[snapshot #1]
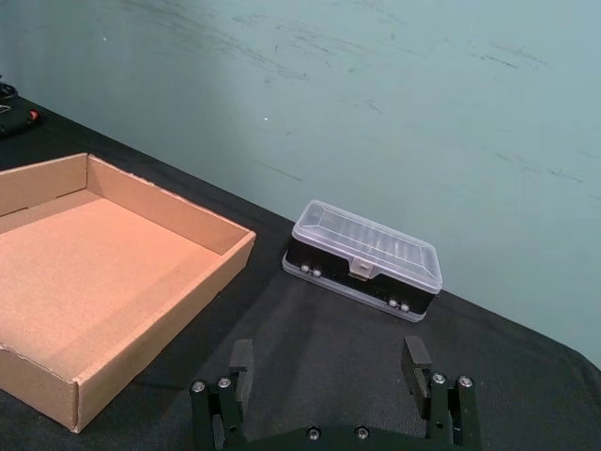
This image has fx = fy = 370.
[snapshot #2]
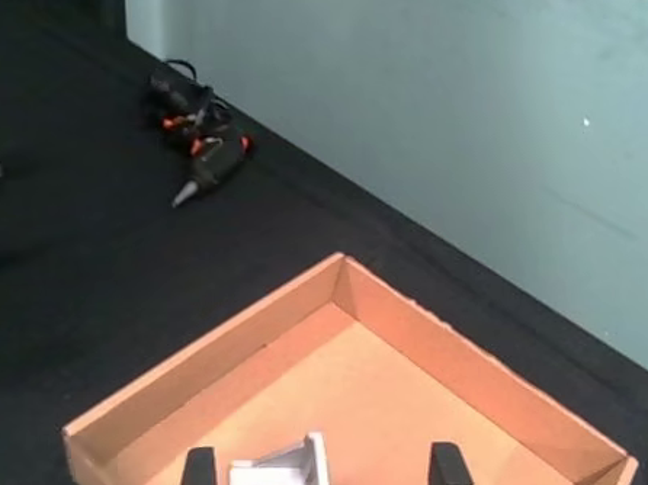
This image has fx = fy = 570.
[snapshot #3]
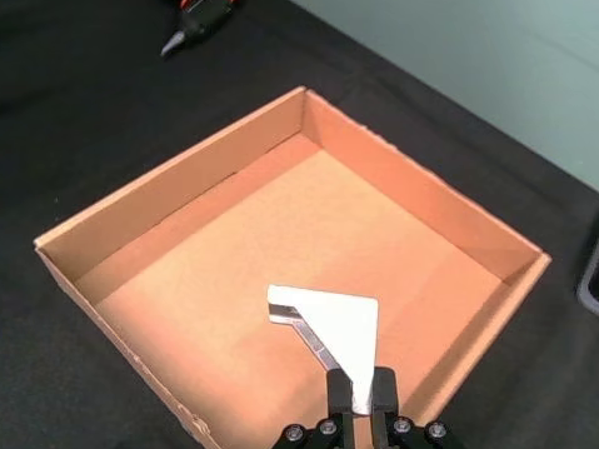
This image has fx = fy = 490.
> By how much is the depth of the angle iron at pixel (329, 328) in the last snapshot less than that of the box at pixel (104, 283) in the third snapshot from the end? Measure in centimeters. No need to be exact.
13 cm
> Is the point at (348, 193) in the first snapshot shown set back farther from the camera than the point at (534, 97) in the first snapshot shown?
Yes
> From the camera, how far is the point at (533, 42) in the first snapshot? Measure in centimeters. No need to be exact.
54 cm
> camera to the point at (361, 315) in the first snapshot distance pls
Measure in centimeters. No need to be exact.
36 cm
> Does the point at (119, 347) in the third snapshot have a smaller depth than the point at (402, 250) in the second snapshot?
Yes
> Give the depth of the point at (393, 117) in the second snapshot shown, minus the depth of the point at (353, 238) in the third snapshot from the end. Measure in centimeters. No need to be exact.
41 cm
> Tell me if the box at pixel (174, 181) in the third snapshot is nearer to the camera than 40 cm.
Yes
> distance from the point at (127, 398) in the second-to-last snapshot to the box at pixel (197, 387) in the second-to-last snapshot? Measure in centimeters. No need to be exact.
5 cm
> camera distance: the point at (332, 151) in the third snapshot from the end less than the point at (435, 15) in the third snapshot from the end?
No
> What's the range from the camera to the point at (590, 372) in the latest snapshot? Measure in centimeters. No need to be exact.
28 cm
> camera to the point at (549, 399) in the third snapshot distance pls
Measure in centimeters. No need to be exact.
27 cm
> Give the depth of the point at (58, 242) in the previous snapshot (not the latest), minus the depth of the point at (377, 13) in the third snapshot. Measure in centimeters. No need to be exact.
-39 cm
